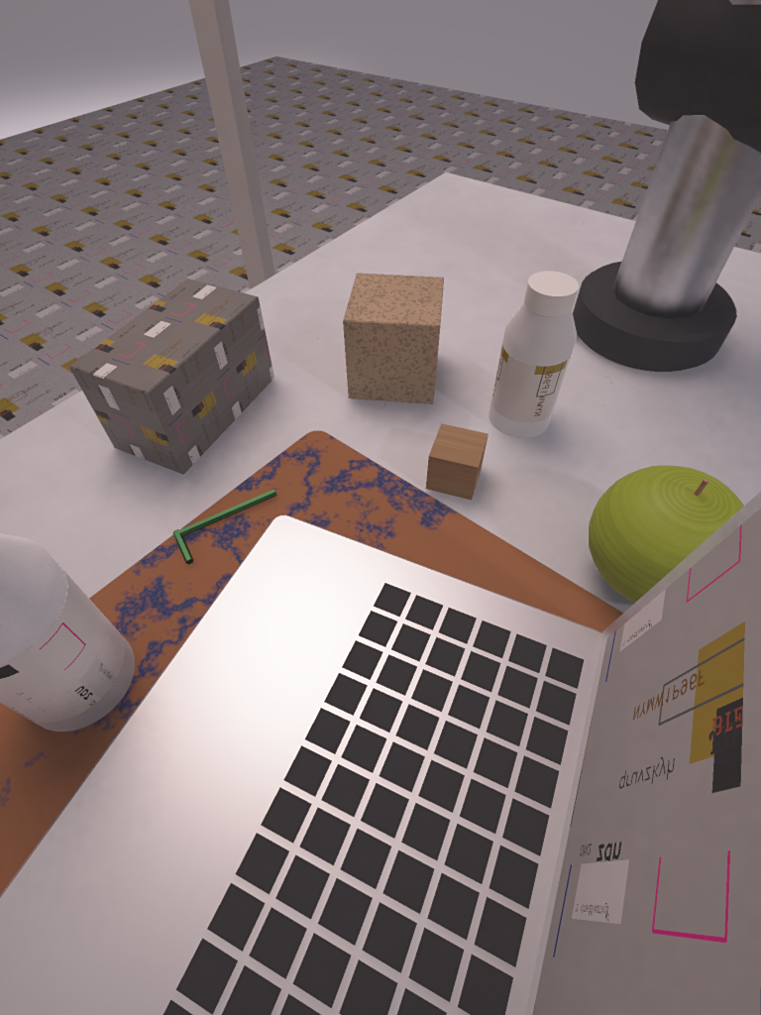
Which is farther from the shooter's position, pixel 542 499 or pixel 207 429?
pixel 207 429

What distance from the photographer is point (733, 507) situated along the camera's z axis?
25.8cm

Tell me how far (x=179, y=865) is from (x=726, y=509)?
11.48 inches

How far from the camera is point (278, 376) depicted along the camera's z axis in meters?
0.438

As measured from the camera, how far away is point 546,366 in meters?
0.341

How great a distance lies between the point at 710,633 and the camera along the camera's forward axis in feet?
0.570

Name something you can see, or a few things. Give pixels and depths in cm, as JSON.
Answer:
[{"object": "hex key", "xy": [214, 519], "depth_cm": 34.0}, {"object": "bottle", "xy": [534, 356], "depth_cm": 33.6}]

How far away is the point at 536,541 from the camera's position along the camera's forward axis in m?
0.332

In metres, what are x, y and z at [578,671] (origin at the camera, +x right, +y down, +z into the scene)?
(0.099, 0.082, 0.266)

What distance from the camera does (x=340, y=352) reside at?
1.504 feet

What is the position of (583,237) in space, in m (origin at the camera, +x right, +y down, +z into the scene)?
(0.225, -0.300, 0.588)

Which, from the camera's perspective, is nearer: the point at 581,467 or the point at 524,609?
the point at 524,609

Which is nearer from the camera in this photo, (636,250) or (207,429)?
(207,429)

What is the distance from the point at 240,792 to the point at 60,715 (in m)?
0.093

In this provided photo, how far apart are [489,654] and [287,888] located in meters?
0.135

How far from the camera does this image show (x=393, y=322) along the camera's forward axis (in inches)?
14.29

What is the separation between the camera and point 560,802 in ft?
0.756

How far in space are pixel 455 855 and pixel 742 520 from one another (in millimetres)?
172
